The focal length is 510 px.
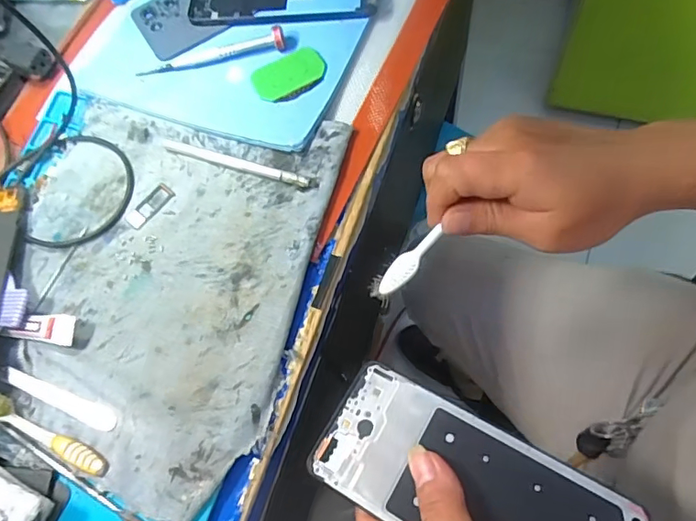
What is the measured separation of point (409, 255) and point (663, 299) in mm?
332

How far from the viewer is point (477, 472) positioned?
0.853ft

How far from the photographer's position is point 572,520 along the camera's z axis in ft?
0.81

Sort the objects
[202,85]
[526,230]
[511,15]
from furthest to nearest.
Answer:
[511,15]
[202,85]
[526,230]

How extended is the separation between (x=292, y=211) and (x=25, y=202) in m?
0.20

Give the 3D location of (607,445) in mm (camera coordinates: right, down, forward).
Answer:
(234, 168, 466)

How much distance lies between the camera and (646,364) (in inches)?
18.68

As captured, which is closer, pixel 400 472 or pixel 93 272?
pixel 400 472

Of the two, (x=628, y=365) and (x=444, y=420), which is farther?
(x=628, y=365)

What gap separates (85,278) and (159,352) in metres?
0.08

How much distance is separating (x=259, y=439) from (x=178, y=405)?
0.06 metres

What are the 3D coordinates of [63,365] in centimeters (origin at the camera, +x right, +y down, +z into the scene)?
(-18.9, 7.0, 33.3)

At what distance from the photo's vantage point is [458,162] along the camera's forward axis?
292mm

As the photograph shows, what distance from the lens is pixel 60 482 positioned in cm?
30.5

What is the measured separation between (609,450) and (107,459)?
416 millimetres

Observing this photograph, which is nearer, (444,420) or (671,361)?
(444,420)

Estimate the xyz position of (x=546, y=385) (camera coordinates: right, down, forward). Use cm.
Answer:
(20.0, 12.6, 52.0)

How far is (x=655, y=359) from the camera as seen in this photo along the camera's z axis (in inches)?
18.54

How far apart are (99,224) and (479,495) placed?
0.31 metres

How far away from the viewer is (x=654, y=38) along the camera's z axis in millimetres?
1021

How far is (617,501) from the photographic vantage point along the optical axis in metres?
0.25

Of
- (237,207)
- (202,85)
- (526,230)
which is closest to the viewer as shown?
(526,230)

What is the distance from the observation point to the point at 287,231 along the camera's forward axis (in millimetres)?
356
